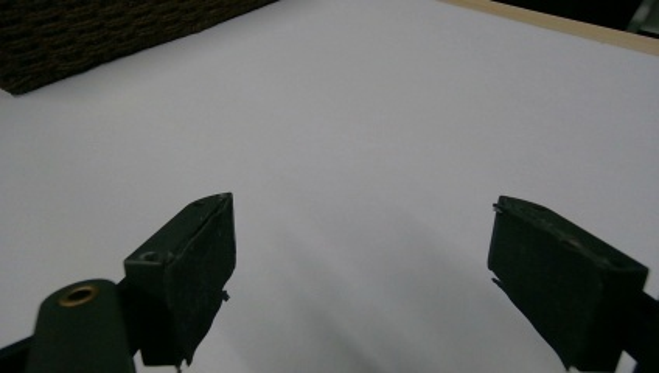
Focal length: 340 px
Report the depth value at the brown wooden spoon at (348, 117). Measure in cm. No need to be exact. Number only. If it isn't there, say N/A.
N/A
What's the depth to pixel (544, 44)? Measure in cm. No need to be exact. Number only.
32
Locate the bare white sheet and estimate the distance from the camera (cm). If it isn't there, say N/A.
(373, 117), 26 cm
